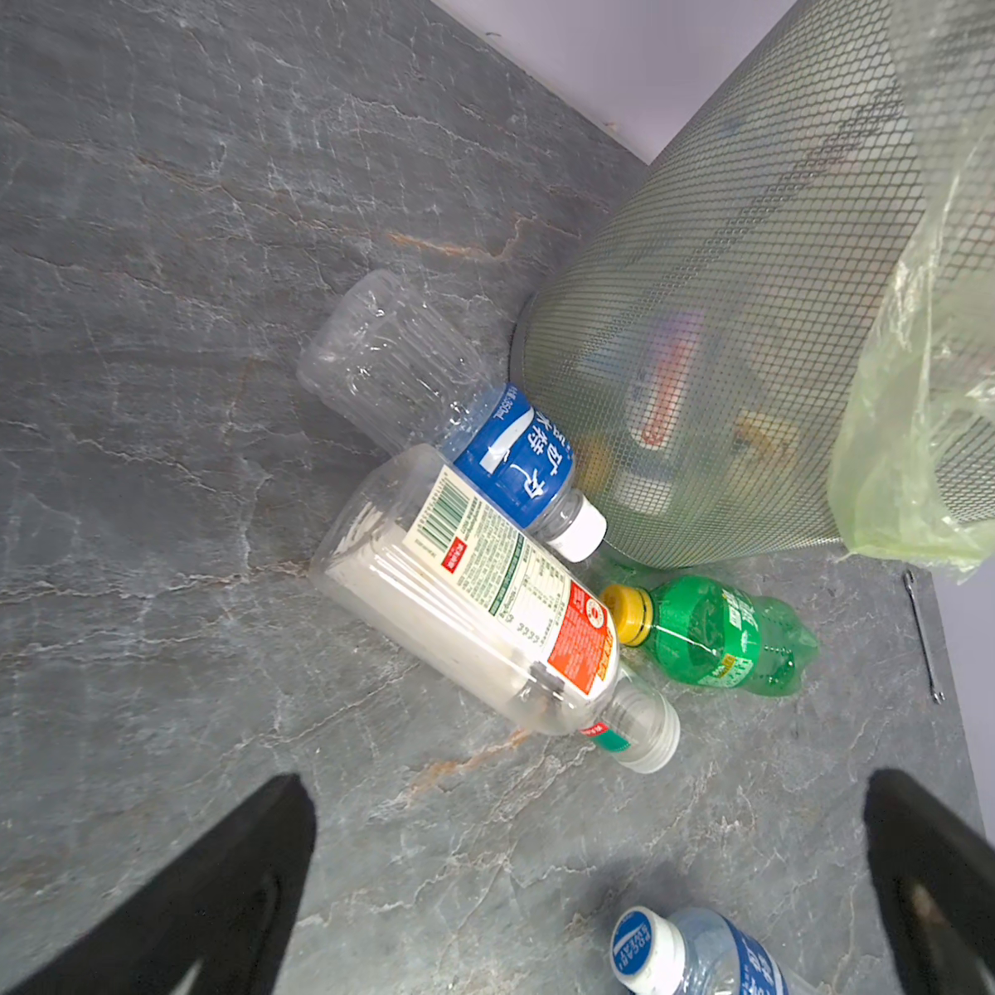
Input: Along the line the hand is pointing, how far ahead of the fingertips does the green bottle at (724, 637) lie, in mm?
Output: 190 mm along the approach axis.
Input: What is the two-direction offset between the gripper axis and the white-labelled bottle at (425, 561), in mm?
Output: In the tool frame, pointing the fingers straight at the white-labelled bottle at (425, 561) calls for a shift of 54 mm to the left and 27 mm down.
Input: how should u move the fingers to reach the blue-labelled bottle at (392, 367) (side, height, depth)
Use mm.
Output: 75 mm to the left, 25 mm up and 168 mm forward in the hand's frame.
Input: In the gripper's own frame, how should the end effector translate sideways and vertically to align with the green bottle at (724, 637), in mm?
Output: The alignment correction needed for the green bottle at (724, 637) in the tool frame is 87 mm to the right and 129 mm down.
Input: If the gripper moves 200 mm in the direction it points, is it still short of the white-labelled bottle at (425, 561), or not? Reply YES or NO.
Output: NO
